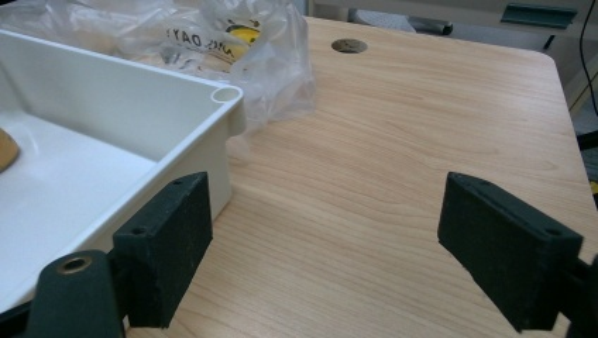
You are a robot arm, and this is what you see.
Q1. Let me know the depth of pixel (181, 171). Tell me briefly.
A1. Approximately 152 mm.

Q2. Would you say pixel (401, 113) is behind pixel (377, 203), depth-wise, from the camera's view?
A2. Yes

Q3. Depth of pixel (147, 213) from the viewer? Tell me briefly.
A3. 75 mm, roughly.

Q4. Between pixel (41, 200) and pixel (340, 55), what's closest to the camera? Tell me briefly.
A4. Looks like pixel (41, 200).

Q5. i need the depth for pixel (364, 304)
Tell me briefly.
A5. 173 mm, roughly.

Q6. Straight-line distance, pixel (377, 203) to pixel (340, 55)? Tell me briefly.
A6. Just about 244 mm.

